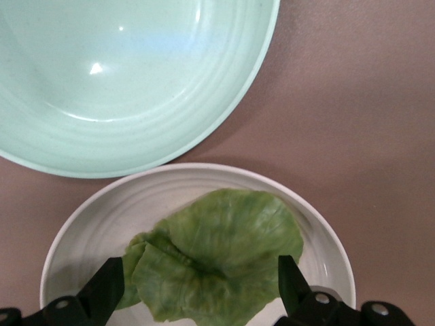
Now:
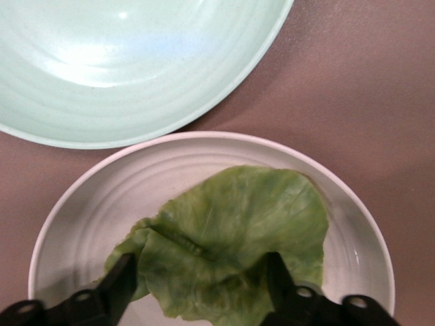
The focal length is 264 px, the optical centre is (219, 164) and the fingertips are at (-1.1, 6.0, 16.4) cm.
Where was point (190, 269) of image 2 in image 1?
[180, 278]
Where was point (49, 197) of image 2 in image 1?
[56, 214]
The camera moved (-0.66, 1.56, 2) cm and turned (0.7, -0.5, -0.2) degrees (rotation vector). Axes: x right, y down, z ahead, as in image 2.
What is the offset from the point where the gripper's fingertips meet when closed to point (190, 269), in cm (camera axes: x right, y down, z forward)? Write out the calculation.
Match in image 1: (180, 278)
Lens distortion: small
Corrected for the turn = (180, 278) rotated by (-0.7, 0.5, 0.2) degrees = (182, 282)
Shift in y = 282 - 269 = 13 px
Pixels from centre = 282 - 164 = 118 px
Depth = (focal length * move down - pixels from centre * move ahead) / shift = (264 * 1.56 - 118 * 2) / 13 = (411.84 - 236) / 13 = 175.84 / 13 = 13.5 cm
Right of the camera = (x - centre x) * depth / focal length = (190 - 219) * 13.5 / 264 = -1.5 cm
Down from the camera = (y - centre y) * depth / focal length = (269 - 164) * 13.5 / 264 = 5.4 cm
Offset = (right, down, depth) - fingertips = (-1.5, 5.4, 13.5) - (-1.1, 6.0, 16.4) = (-0.4, -0.6, -2.9) cm
Between the fingers? maybe
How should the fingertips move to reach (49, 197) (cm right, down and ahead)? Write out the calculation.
Match in image 1: (56, 214)
Lens distortion: small
Corrected for the turn = (56, 214) rotated by (-0.7, 0.5, 0.2) degrees = (59, 217)
Shift in y = 217 - 197 = 20 px
Pixels from centre = 217 - 164 = 53 px
Depth = (focal length * move down - pixels from centre * move ahead) / shift = (264 * 1.56 - 53 * 2) / 20 = (411.84 - 106) / 20 = 305.84 / 20 = 15.3 cm
Right of the camera ≈ -10.0 cm
Down from the camera ≈ 2.0 cm
Offset = (right, down, depth) - fingertips = (-10.0, 2.0, 15.3) - (-1.1, 6.0, 16.4) = (-8.9, -4.0, -1.1) cm
Between the fingers? no
